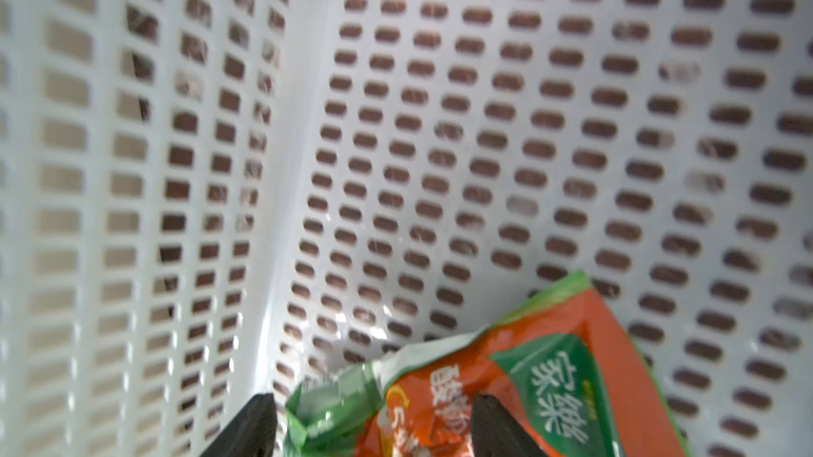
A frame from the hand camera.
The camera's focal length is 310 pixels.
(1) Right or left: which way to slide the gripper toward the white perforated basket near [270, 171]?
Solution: left
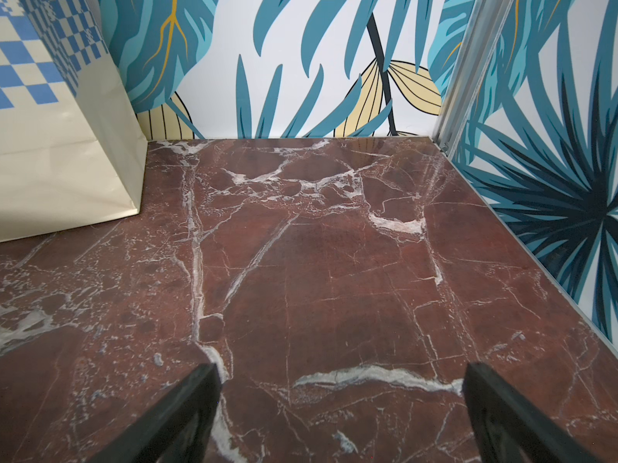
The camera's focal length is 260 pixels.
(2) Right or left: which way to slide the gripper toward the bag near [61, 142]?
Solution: left
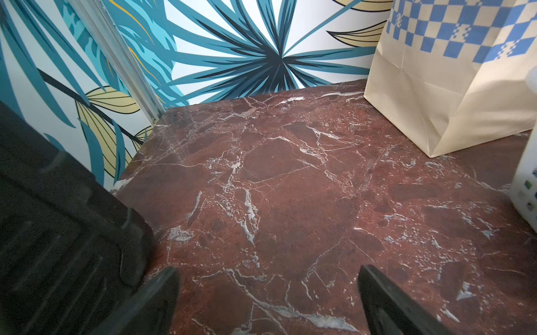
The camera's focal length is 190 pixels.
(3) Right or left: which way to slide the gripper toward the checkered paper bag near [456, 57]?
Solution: right
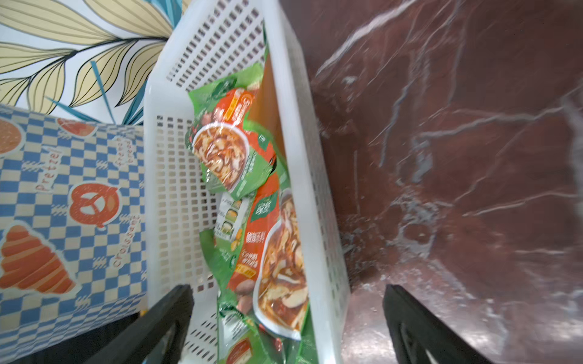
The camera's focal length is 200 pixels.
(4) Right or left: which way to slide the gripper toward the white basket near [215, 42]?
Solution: left
